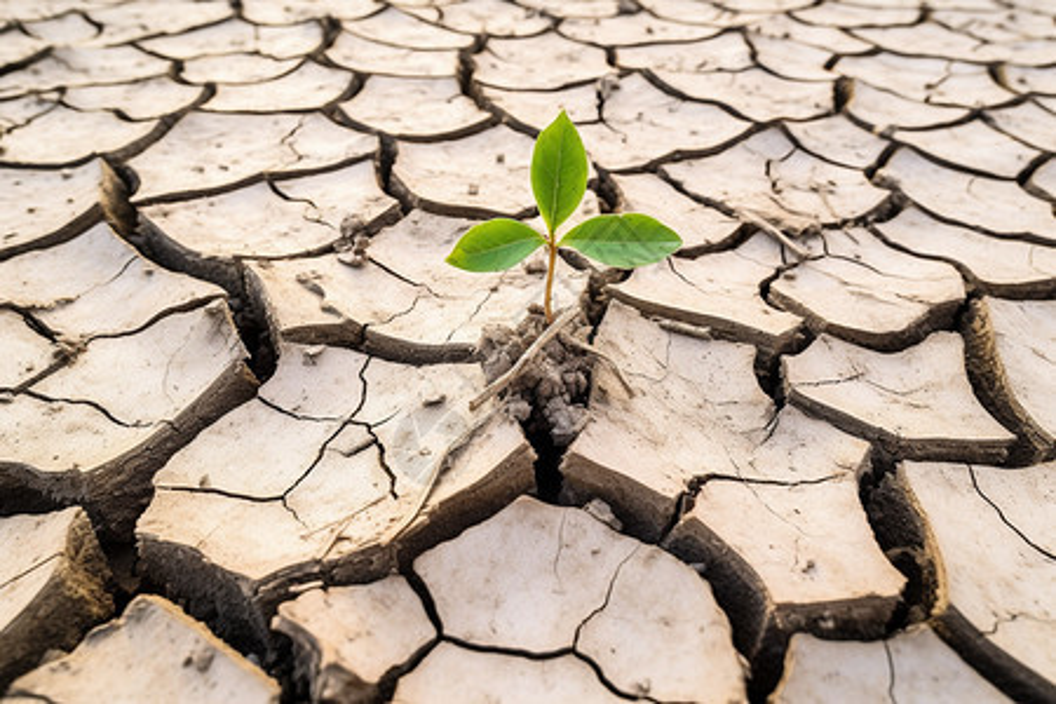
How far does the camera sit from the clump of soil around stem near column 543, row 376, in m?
About 0.404 m
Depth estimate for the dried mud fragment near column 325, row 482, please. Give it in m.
About 0.393 m
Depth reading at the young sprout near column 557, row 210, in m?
About 0.385 m
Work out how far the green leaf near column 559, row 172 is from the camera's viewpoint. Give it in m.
About 0.377 m
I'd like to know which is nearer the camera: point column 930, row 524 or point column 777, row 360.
Point column 930, row 524
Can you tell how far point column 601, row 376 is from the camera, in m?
About 0.418 m
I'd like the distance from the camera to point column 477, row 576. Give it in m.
About 0.366 m
